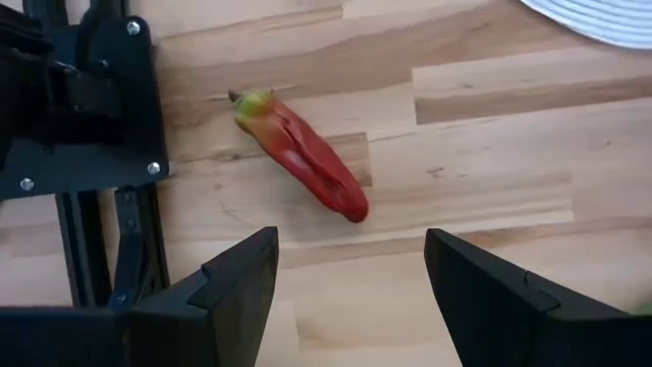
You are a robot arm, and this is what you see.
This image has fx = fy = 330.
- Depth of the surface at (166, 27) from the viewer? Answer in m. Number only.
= 0.269
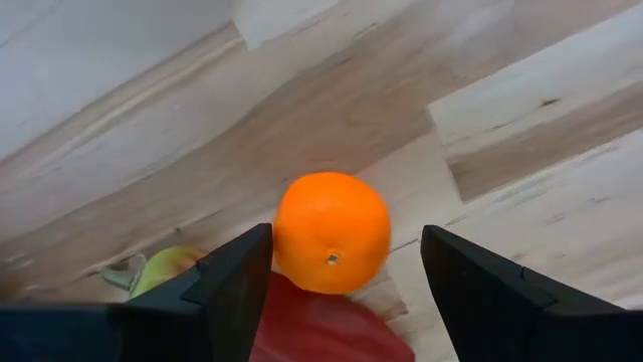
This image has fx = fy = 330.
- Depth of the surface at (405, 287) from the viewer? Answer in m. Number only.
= 0.149
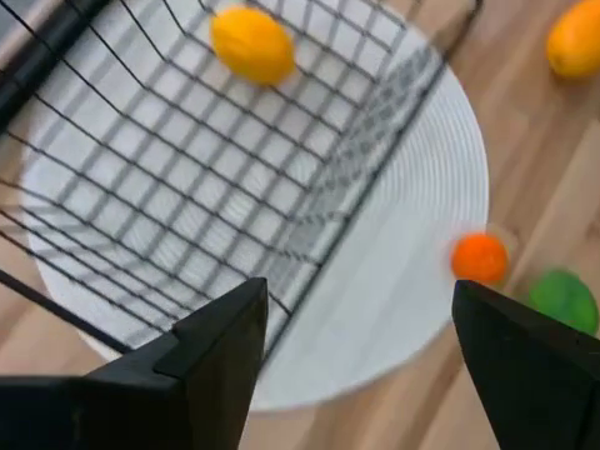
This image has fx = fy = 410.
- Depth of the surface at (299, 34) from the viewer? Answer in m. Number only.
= 0.353
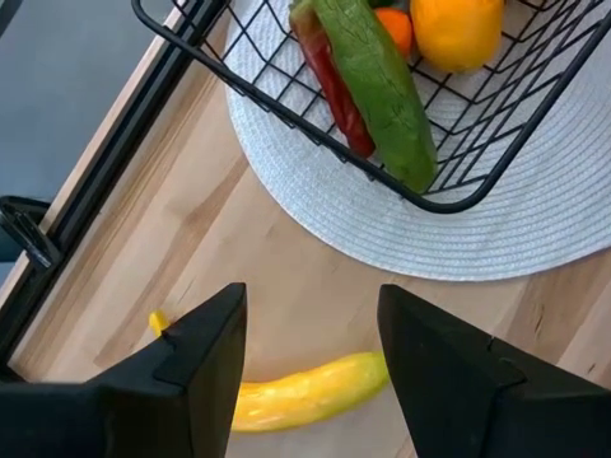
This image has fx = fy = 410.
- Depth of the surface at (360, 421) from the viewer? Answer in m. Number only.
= 0.304
